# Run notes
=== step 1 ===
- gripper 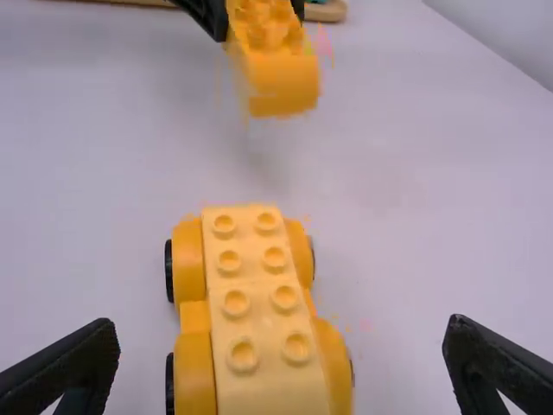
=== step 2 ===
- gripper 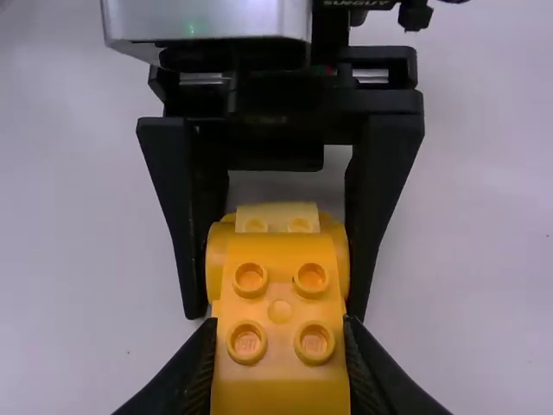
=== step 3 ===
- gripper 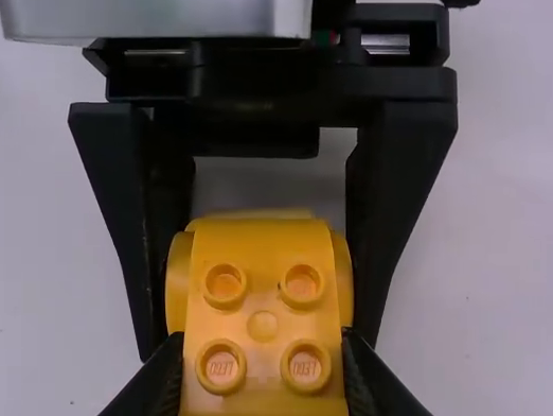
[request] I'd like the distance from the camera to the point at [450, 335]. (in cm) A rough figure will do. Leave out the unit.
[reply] 14
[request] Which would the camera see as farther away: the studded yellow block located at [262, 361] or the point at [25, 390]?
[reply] point at [25, 390]
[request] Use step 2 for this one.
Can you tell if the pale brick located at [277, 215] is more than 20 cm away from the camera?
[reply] no
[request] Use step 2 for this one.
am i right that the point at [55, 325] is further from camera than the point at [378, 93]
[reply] yes
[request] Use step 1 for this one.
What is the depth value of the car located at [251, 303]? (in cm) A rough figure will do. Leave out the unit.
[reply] 11
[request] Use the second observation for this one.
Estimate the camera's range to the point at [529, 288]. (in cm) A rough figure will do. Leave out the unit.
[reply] 15
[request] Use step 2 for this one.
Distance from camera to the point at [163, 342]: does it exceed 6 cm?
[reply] yes
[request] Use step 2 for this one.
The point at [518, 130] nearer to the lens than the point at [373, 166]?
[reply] no
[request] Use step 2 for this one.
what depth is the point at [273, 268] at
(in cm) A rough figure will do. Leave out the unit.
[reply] 9
